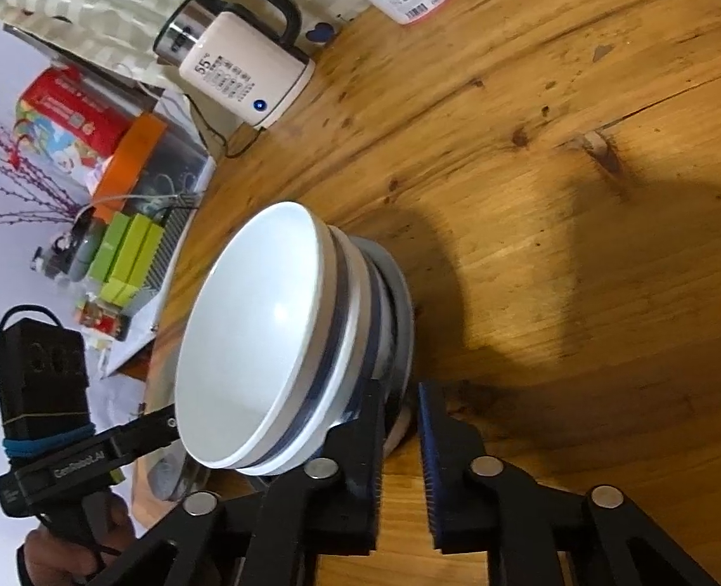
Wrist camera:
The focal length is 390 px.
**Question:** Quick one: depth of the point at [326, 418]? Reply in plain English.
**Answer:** Estimated at 118 millimetres.

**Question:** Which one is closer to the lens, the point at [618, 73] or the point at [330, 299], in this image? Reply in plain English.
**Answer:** The point at [330, 299], by the look of it.

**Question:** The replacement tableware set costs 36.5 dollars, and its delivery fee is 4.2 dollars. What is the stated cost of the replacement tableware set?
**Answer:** The replacement tableware set costs 36.5 dollars.

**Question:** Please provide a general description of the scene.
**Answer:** A stack of white bowls with coloured bands sits on a wooden tabletop, with the black jaws of a gripper in the foreground and another hand-held gripper device at the left. A light-coloured electric kettle with a dark handle stands farther back on the table. Various colourful items are gathered in the background at the upper left.

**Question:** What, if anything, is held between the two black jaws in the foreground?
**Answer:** Nothing.

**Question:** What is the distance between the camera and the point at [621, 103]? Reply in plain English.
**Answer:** It's 139 millimetres away.

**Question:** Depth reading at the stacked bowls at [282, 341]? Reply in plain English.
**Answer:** The camera is 185 millimetres from the stacked bowls at [282, 341].

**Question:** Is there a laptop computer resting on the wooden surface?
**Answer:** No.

